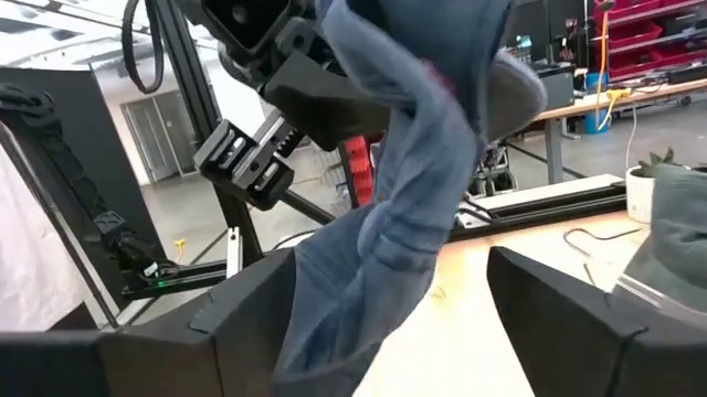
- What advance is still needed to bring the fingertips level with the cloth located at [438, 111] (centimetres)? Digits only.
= 1.0
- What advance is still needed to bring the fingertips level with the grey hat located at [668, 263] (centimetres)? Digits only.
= 18.0
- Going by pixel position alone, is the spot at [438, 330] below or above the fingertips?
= below
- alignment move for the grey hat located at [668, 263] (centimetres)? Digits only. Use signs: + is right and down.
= [26.8, 10.7]
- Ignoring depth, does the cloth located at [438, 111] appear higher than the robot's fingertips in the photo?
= yes
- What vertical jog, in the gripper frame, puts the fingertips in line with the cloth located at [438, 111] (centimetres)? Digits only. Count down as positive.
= -4.3
